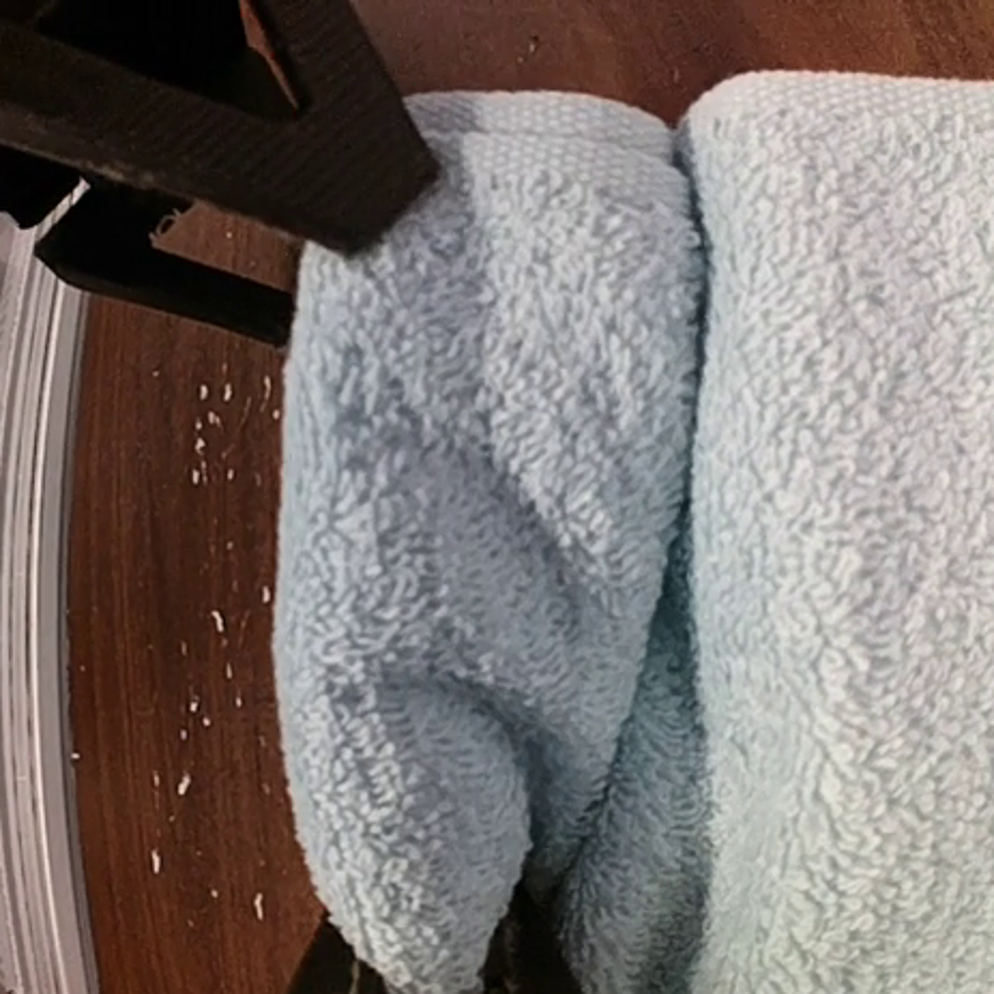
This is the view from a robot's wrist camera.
camera image wise should i go up or down to be aiming at the pale light-blue soft cloth towel at 509,685
=> In the camera picture, the jaws need to travel toward the pale light-blue soft cloth towel at 509,685 by going up.
From the jaws, how far left or right is the whole towel at 896,456?
=> Seen from the wrist camera, the whole towel at 896,456 is offset from the fingertips by 4.3 cm to the right.
Compute the lateral displacement of the pale light-blue soft cloth towel at 509,685 from the center of the fingertips.
=> I need to move sideways to line up with the pale light-blue soft cloth towel at 509,685, and the move is 0.7 cm to the right.
